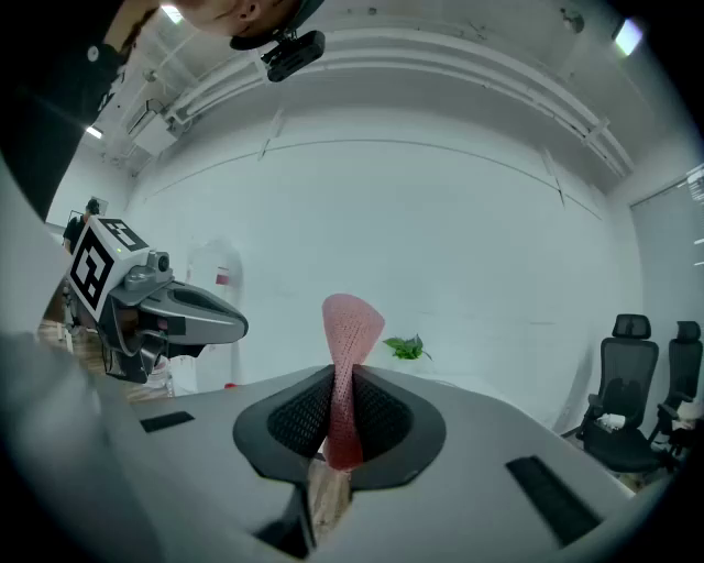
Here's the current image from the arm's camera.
**Find the depth of pixel (248,143).**
1081 mm

**Quick one: depth of pixel (294,311)?**
885 mm

**For this image, determine the depth of pixel (299,244).**
918 mm

**Depth ordering question: pixel (416,184) in front of pixel (227,185) relative to the camera? Return a boolean.**
true

**What's the additional depth of pixel (294,150) compared with pixel (422,337)?**
205 mm

